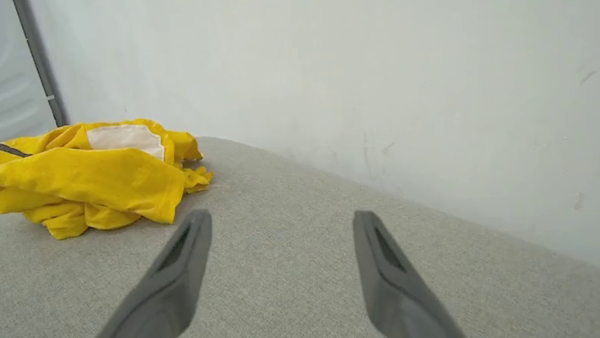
From where the picture was taken, pixel (508, 173) is about 17.0 inches away.
Seen from the camera, pixel (589, 122) lies at a depth of 14.2 inches.
The camera sees pixel (493, 269) at a depth of 11.4 inches.
Out of pixel (50, 97) and pixel (563, 34), closest to the camera is pixel (563, 34).
